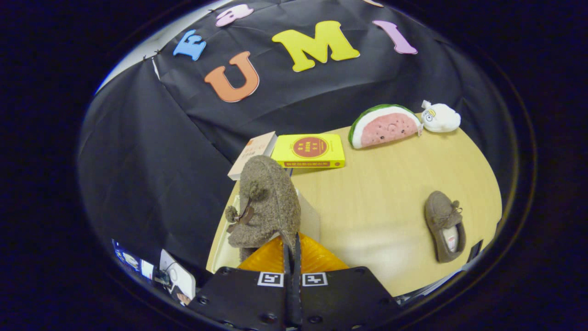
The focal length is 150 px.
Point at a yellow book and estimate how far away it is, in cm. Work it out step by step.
Pixel: (303, 151)
Edge pixels: (273, 150), (343, 150)
Apparent size = 343 − 273 = 70 px
True size ≈ 25.6 cm
Depth = focal length × true size / apparent size = 150 × 25.6 / 70 = 54.9 cm
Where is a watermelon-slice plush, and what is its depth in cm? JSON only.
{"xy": [387, 123], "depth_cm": 43.3}
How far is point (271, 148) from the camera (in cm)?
61.8
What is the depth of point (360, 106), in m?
0.677
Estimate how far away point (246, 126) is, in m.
0.853
